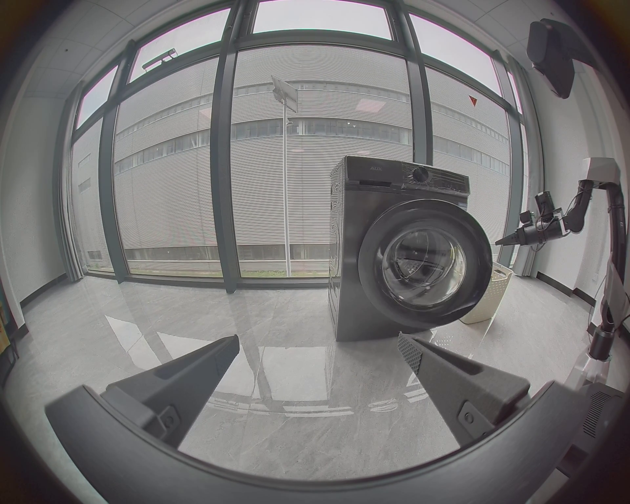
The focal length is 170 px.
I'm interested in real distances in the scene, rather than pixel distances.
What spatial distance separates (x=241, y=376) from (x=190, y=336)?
16.57 inches

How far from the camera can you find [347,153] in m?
1.10

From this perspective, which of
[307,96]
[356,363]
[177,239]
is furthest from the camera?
[177,239]

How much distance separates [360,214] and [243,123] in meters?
1.11

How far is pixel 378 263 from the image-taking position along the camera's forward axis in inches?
24.57

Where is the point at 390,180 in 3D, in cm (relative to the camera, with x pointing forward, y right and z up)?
(54.1, 26.8, 24.7)

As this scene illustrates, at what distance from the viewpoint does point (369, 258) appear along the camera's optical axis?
0.61 m

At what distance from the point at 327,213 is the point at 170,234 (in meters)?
1.37

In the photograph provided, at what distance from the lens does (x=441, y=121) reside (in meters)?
0.95

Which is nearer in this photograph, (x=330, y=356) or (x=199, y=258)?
(x=330, y=356)

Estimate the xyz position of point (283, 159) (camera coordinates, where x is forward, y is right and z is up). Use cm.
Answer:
(109.7, -21.5, 64.5)

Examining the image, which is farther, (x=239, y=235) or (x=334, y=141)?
(x=239, y=235)

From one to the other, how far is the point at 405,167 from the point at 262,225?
101.0cm

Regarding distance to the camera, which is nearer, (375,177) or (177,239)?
(375,177)

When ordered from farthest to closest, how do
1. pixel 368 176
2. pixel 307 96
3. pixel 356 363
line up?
1. pixel 307 96
2. pixel 356 363
3. pixel 368 176

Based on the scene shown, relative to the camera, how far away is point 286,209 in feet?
3.96

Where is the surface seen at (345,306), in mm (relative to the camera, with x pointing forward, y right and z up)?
(704, 134, -236)

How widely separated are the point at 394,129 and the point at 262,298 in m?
1.60

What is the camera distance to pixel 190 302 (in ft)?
3.52

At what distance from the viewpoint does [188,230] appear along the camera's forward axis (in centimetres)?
122.2

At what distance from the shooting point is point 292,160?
3.615 feet

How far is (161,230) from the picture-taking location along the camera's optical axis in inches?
47.22

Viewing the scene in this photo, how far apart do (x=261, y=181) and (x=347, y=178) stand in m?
0.81
